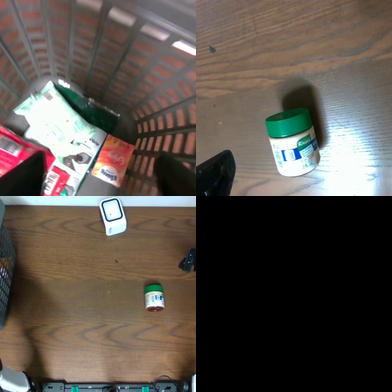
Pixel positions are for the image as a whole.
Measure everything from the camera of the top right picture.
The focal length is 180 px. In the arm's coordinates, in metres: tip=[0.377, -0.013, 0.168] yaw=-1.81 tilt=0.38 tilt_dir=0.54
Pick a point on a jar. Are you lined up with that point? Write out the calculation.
Jar: at (293, 143)
Spot straight below the gripper: (352, 102)
Error right in the image ≈ -0.068 m
Error up in the image ≈ -0.047 m
Image right, in the arm's axes = (cos(yaw), sin(yaw)) = (cos(-1.81), sin(-1.81)) = (-0.237, -0.972)
Image up, in the arm's axes = (-sin(yaw), cos(yaw)) = (0.972, -0.237)
Move = error right * image right + error up * image up = -0.068 * (-0.237, -0.972) + (-0.047) * (0.972, -0.237) = (-0.030, 0.077) m
Target = tip + move = (0.377, -0.013) + (-0.030, 0.077) = (0.347, 0.064) m
Length of the move = sqrt((-0.030)^2 + 0.077^2) = 0.083 m
Lined up (within 0.02 m)? 0.083 >= 0.02, so no
